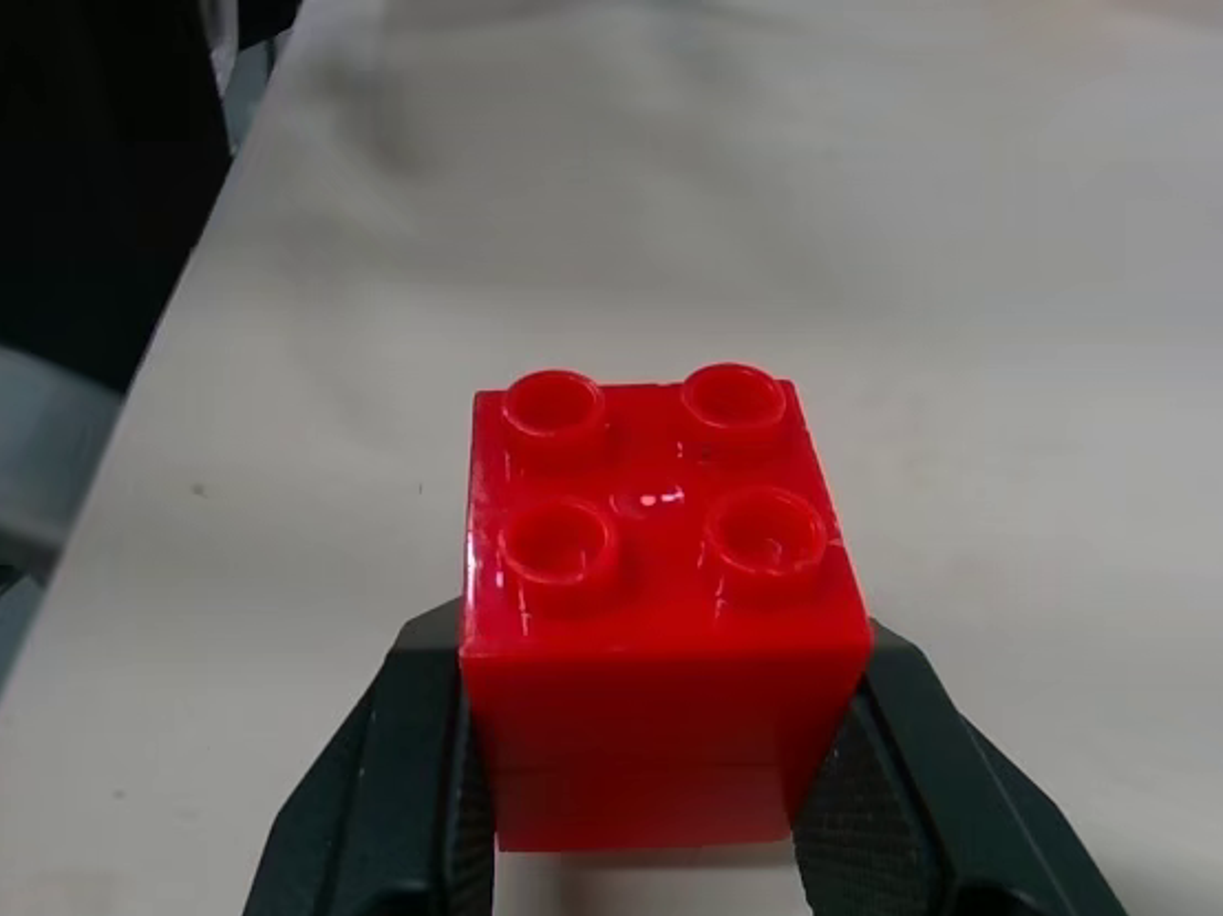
How wide is the red cube near (665, 630) from the gripper's point of view?
Options: 0.6 in | 1.2 in | 2.5 in | 5.0 in
-> 1.2 in
Work out how far the red cube near (665, 630) is from the camera's viewpoint.
Options: 7.6 in | 12.7 in | 2.7 in | 4.5 in
-> 2.7 in
Guess the length of the red cube near (665, 630).
Options: 3.0 in | 1.8 in
-> 1.8 in
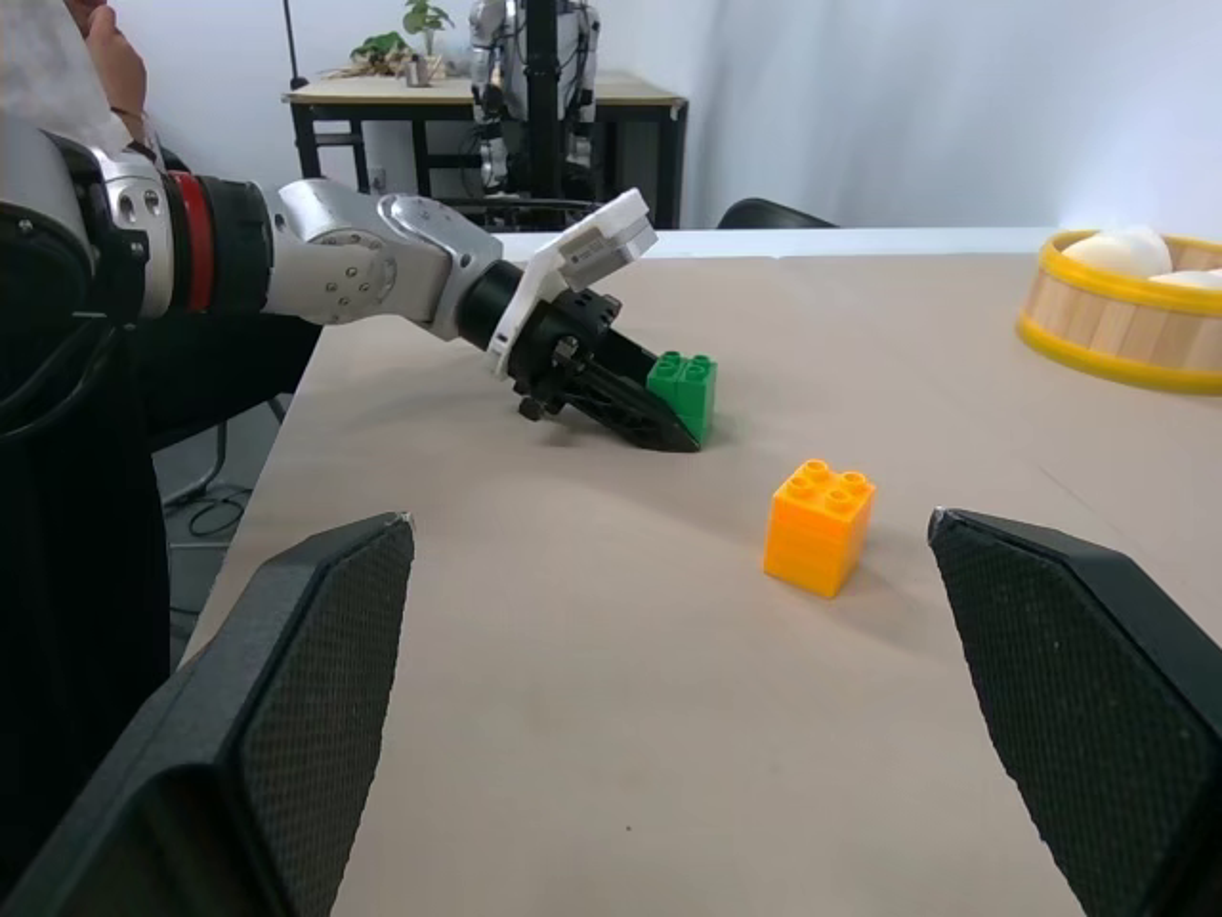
How wide is the green block near (684, 383) from the gripper's point of view?
Options: 1.5 in | 0.5 in | 2.6 in | 0.8 in
-> 1.5 in
Work out how far the green block near (684, 383) is from the camera's viewpoint.
Options: 1.5 in | 3.3 in | 7.0 in | 14.8 in
-> 14.8 in
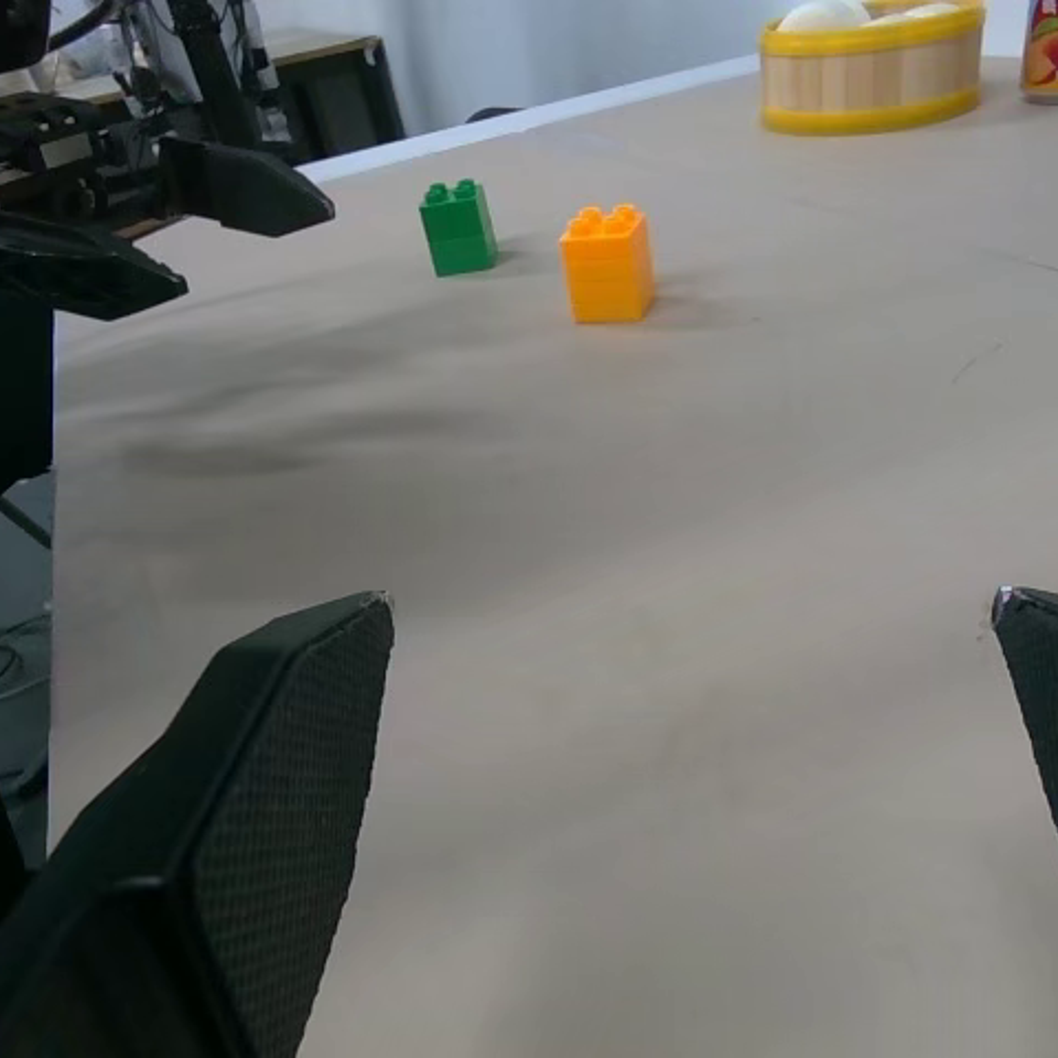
Work out how far the green block near (455, 214) is from the camera's viewpoint.
Options: 17.4 in | 10.2 in
-> 17.4 in
